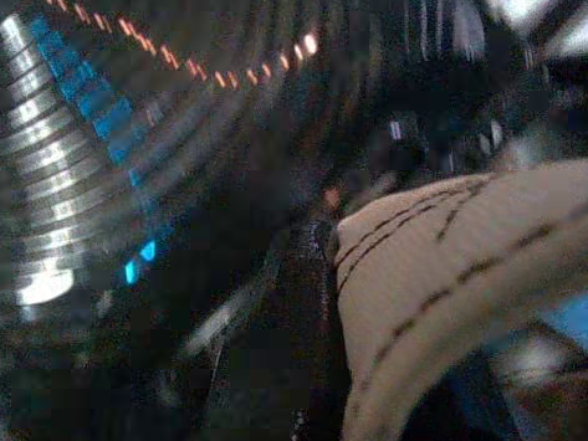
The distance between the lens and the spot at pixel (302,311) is 6.6 cm.
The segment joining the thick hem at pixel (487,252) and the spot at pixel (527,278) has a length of 0.6 cm.
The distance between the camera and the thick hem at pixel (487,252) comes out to 6.4 cm.
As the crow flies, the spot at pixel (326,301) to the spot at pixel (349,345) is 0.6 cm.
